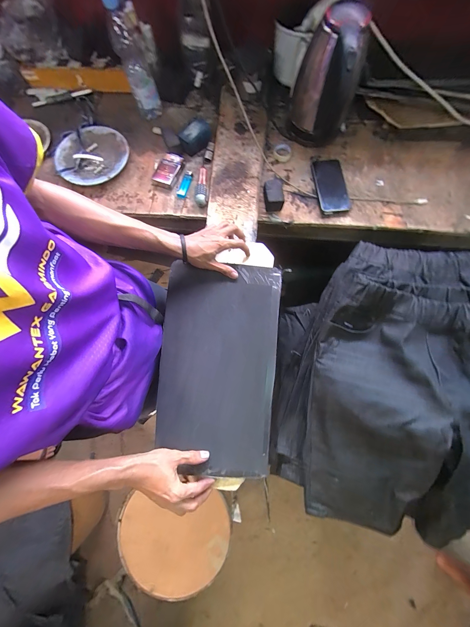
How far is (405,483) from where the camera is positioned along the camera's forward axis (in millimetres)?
465

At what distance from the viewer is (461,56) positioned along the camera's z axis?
1.803ft

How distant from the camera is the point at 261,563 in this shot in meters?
1.105

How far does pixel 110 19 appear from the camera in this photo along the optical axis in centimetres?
51.6

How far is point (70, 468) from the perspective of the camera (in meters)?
0.342

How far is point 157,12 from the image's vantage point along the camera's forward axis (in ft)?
1.950

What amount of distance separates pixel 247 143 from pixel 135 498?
45.83 inches

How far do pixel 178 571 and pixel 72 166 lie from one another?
4.050 feet

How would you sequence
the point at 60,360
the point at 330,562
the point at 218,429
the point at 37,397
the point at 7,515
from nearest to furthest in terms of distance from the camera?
1. the point at 37,397
2. the point at 60,360
3. the point at 7,515
4. the point at 218,429
5. the point at 330,562

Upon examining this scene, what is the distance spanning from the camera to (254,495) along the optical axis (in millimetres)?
1194

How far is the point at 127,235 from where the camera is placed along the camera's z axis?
425 mm

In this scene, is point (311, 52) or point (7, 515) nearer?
point (7, 515)

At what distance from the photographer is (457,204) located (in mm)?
580

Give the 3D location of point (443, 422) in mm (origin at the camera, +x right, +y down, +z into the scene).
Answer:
(368, 192, 416)

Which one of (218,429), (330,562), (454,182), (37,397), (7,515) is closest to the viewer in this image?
(37,397)

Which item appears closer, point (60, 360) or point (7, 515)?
point (60, 360)

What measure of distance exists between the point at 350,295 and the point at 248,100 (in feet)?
1.997

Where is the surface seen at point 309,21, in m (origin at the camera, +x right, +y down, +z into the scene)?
(0.177, -0.700, 0.566)

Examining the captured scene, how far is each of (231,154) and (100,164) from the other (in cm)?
36.3

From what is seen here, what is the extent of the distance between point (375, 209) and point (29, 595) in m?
1.532

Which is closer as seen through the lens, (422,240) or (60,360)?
(60,360)

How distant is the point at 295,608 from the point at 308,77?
1950 mm

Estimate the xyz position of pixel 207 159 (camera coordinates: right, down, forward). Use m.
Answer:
(-0.074, -0.416, 0.640)
